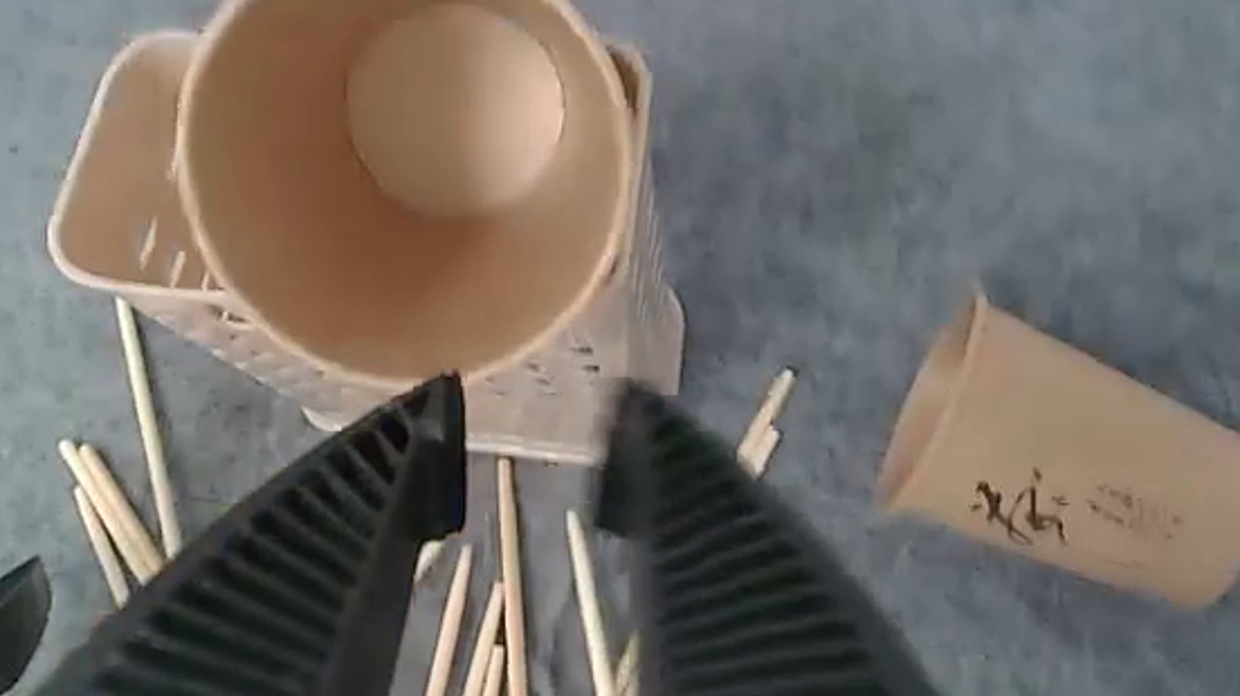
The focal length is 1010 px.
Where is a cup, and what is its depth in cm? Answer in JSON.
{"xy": [1059, 465], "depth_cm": 27.8}
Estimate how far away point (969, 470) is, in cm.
28.5
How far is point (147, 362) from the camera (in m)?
0.426
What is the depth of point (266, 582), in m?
0.093
